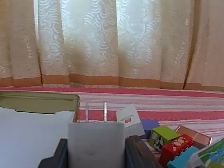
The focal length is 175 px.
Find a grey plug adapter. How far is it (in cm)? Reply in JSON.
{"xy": [96, 156], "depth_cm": 10.3}
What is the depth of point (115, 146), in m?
0.10
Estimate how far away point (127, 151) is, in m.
0.10
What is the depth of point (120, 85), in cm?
58.0
